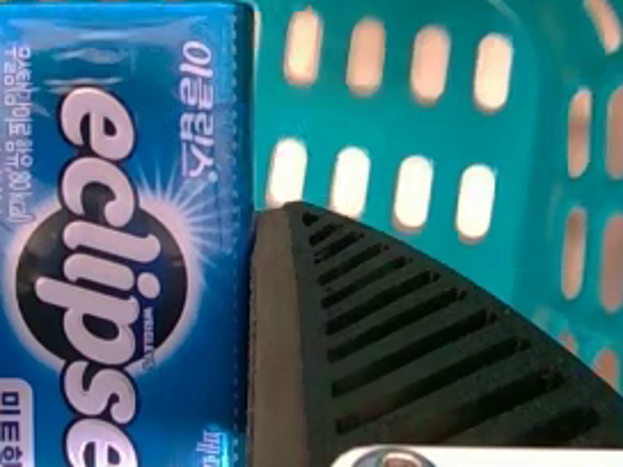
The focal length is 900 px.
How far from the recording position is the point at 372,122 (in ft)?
0.852

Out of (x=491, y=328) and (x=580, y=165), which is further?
(x=580, y=165)

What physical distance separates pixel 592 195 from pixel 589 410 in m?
0.156

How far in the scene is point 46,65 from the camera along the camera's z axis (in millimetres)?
105

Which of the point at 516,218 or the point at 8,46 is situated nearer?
the point at 8,46

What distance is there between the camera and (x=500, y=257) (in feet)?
0.875

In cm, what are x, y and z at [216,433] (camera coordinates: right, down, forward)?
(-1.2, 2.5, 11.3)

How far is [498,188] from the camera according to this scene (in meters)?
0.265

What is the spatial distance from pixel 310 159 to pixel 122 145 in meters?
0.152

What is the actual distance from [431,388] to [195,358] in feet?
0.109

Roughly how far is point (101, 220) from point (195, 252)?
1.2 centimetres

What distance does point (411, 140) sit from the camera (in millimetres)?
262

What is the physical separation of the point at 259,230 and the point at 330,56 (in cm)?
15.0

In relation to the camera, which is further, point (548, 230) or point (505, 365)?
point (548, 230)

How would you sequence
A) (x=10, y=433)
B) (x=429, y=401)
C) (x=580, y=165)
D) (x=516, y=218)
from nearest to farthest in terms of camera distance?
(x=429, y=401)
(x=10, y=433)
(x=580, y=165)
(x=516, y=218)

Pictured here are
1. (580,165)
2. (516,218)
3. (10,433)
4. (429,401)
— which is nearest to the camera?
(429,401)

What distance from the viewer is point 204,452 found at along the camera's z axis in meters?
0.113

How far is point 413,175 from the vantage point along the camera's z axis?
0.861 ft

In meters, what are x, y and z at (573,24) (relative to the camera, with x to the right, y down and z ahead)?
(0.067, -0.054, 0.239)

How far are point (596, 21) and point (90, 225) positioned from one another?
163 mm

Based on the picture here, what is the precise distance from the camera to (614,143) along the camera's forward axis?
0.743ft

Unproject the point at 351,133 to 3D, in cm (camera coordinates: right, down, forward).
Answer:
(1.1, -2.9, 25.9)

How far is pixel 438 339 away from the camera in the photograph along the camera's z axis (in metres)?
0.097
